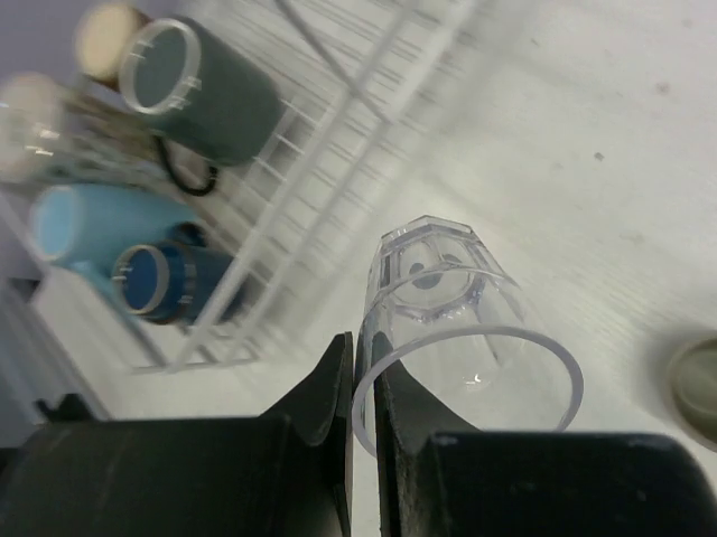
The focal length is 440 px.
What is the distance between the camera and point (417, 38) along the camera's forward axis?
371mm

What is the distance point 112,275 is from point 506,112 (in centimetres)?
32.2

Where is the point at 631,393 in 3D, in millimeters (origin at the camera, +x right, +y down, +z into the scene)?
(174, 78, 287)

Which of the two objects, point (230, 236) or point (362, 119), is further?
point (230, 236)

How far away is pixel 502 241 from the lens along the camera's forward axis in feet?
1.083

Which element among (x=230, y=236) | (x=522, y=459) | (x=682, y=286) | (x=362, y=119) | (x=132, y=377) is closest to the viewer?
(x=522, y=459)

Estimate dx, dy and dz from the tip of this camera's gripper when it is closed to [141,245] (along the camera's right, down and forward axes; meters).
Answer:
(-0.157, -0.039, 0.157)

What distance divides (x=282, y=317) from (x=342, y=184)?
0.431 ft

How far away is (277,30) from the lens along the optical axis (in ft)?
1.407

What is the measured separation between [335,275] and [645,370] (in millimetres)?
240

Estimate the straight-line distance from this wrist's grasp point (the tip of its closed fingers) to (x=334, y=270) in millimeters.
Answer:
238

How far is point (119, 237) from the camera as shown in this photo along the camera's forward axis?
325mm

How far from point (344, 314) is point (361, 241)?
0.212ft

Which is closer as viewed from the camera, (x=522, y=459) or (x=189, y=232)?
(x=522, y=459)

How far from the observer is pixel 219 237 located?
1.438 feet

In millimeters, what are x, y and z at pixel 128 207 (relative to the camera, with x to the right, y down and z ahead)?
(-182, -52, 332)

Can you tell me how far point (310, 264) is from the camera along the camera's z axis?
39.5cm

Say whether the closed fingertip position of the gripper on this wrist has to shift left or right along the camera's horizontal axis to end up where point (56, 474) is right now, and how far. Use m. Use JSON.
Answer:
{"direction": "left", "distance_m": 0.021}

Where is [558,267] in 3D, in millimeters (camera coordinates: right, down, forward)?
(136, -5, 312)

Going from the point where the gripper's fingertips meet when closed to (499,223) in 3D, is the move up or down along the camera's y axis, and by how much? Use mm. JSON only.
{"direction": "up", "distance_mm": 57}

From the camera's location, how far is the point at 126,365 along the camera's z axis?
0.479m

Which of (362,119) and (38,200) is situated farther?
(362,119)

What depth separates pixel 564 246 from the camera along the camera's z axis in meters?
0.312

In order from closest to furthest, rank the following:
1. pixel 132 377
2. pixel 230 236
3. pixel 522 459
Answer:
pixel 522 459
pixel 230 236
pixel 132 377

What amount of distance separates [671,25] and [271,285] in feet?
1.115

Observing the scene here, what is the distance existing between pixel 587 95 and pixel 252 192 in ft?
0.969

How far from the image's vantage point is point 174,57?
0.298 m
